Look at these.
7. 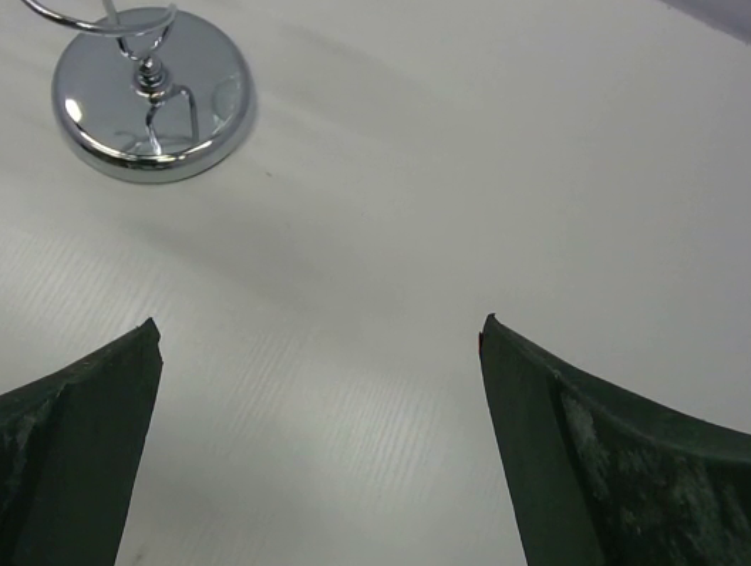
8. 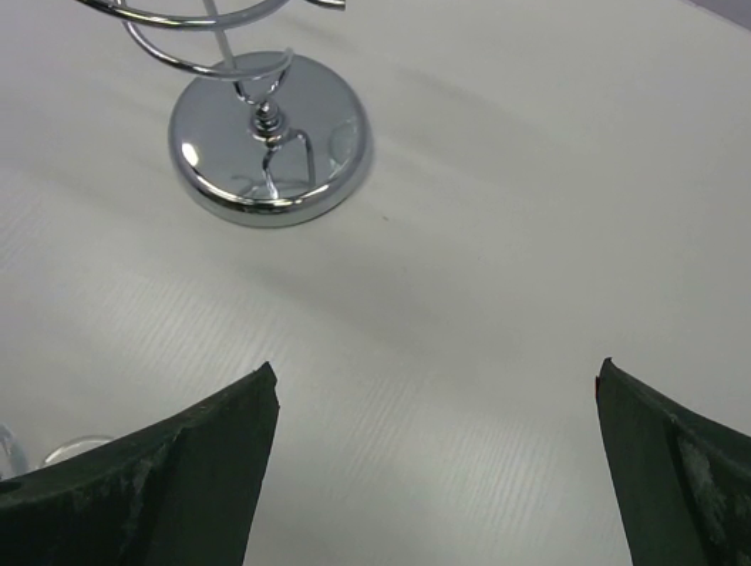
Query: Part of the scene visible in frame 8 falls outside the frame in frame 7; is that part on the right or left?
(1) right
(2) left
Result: 2
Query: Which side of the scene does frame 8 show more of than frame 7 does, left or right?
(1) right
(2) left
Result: 2
